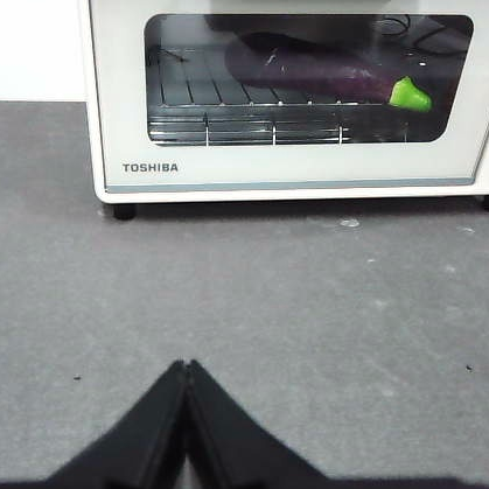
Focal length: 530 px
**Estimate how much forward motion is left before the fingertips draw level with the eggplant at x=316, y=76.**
Looking down the gripper's axis, the fingertips are behind the eggplant at x=316, y=76 by 29.4 centimeters.

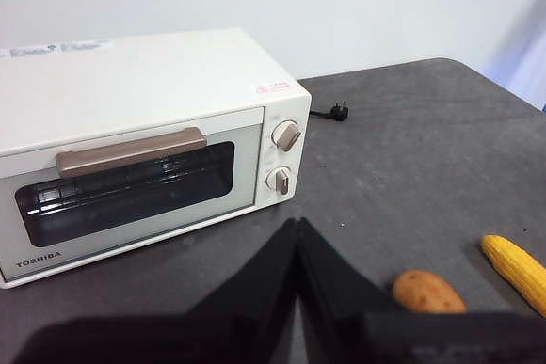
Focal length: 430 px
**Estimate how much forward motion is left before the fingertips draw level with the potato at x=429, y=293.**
Looking down the gripper's axis, the fingertips are behind the potato at x=429, y=293 by 29.1 centimeters.

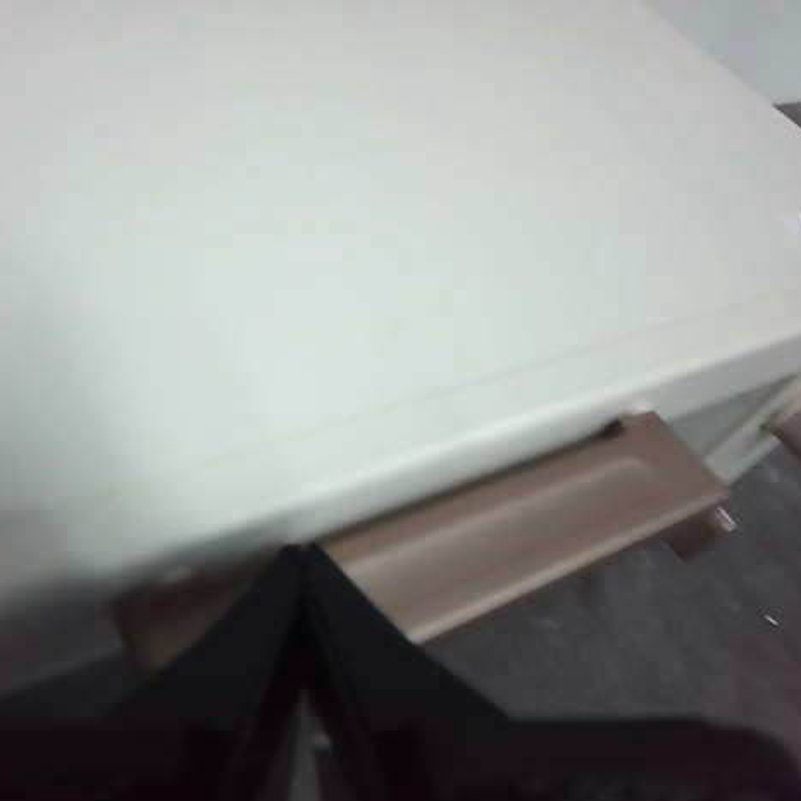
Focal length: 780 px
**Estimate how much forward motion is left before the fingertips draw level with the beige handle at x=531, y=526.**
Looking down the gripper's axis, the fingertips are behind the beige handle at x=531, y=526 by 3.9 centimeters.

